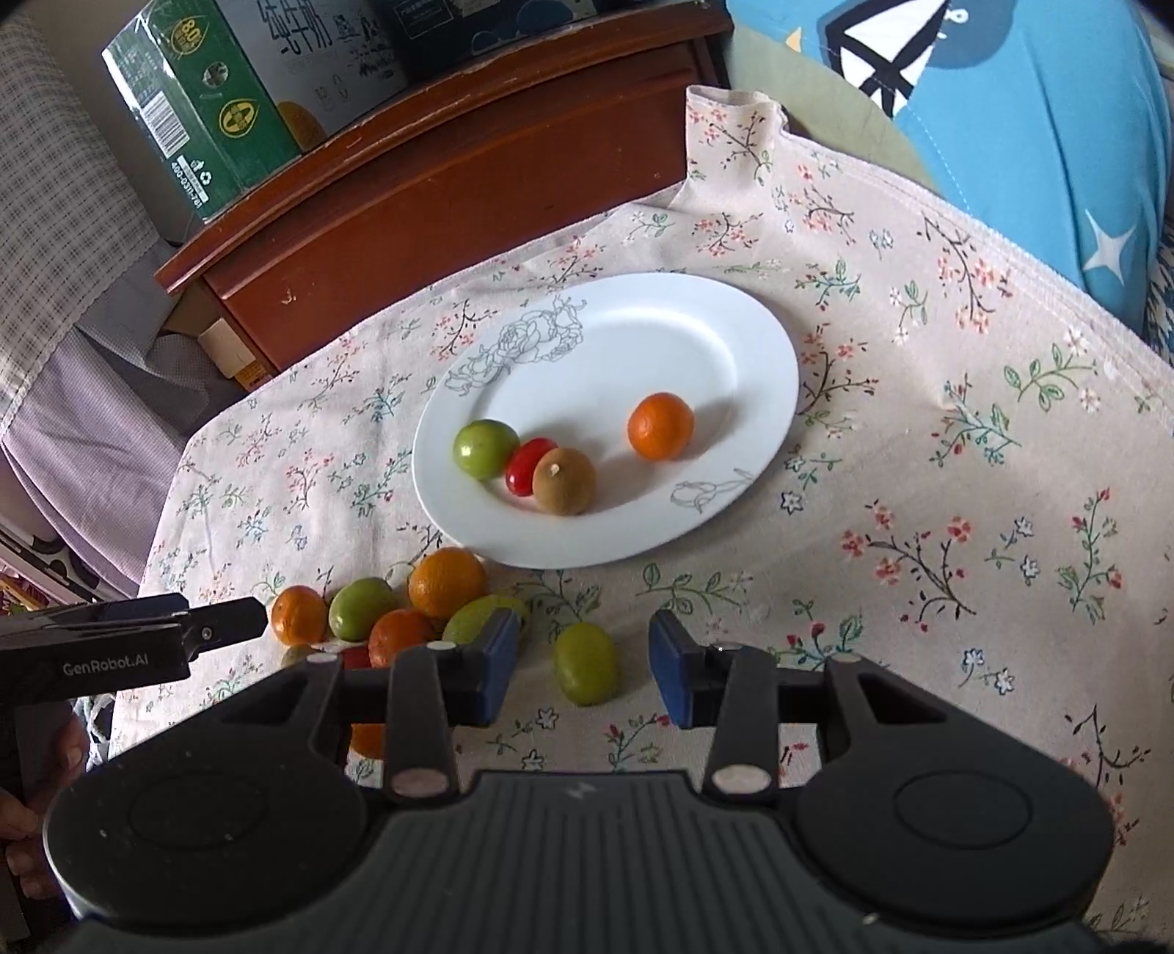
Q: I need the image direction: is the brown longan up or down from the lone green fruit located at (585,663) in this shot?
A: up
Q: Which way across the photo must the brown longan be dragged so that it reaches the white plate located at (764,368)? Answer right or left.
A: right
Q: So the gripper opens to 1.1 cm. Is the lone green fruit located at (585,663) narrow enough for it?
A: no
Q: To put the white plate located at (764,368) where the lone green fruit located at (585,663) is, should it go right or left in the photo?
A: left
